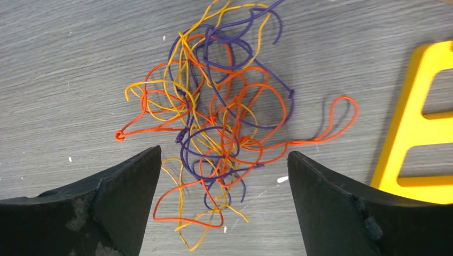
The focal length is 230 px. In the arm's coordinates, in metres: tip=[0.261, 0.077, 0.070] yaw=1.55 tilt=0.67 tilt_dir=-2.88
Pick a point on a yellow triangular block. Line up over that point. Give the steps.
Yellow triangular block: pixel (417, 129)
Where the gripper would land: (238, 132)
Error right in the picture: about 0.132 m
Error up in the picture: about 0.013 m
Picture right, in the arm's axes = (cos(yaw), sin(yaw)) = (cos(1.55), sin(1.55)) = (0.021, 1.000)
Picture up, in the arm's axes = (-sin(yaw), cos(yaw)) = (-1.000, 0.021)
Move = error right * picture right + error up * picture up = 0.132 * (0.021, 1.000) + 0.013 * (-1.000, 0.021) = (-0.010, 0.132) m
New position = tip + move = (0.261, 0.077) + (-0.010, 0.132) = (0.251, 0.209) m
Length of the move = sqrt((-0.010)^2 + 0.132^2) = 0.132 m
Lined up already (within 0.02 m)? 0.132 >= 0.02, so no
